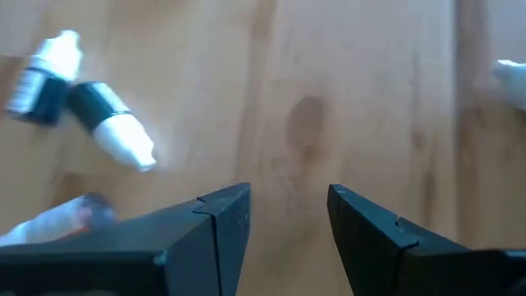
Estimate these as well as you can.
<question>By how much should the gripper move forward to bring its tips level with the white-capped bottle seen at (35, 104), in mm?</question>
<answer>20</answer>
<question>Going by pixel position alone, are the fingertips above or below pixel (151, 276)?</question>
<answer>above</answer>
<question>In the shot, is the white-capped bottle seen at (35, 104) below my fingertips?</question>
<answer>no</answer>
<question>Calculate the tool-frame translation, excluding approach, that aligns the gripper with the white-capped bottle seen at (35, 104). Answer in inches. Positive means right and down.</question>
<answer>[-4.4, -1.3]</answer>
